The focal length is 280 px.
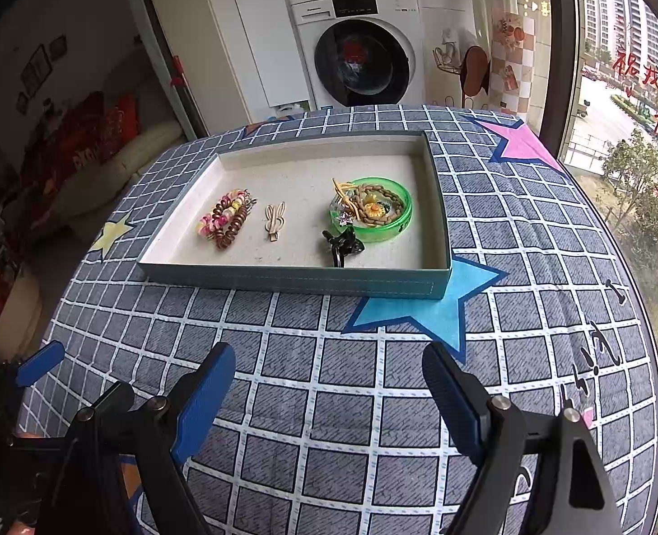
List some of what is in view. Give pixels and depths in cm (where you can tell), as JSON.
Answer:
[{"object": "window", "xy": [642, 100]}, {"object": "round green dish", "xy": [373, 210], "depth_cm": 24.0}, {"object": "shallow grey-green tray", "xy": [290, 281], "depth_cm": 21.1}, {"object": "rabbit-shaped clip", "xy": [275, 221], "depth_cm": 28.1}]

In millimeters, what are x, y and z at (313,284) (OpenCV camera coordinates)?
(-12, 13, 209)

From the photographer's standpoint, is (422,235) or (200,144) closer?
(422,235)

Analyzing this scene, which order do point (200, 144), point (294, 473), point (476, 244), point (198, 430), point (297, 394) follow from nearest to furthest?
point (198, 430) < point (294, 473) < point (297, 394) < point (476, 244) < point (200, 144)

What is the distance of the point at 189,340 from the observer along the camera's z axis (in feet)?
0.708

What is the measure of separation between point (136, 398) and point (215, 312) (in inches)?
4.48

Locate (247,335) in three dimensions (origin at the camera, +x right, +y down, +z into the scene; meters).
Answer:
(-0.064, 0.054, 0.209)

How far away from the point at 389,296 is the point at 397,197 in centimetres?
10.4

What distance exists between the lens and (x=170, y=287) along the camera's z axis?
260 millimetres

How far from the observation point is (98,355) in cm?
22.0

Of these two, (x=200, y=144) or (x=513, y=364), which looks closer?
(x=513, y=364)

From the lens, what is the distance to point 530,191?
251mm

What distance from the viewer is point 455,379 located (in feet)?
0.266

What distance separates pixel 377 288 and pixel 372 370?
0.191ft

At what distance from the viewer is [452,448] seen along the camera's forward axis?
13.1 centimetres

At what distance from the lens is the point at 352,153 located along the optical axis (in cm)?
33.6

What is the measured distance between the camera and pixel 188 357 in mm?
204

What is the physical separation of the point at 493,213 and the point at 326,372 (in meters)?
0.217
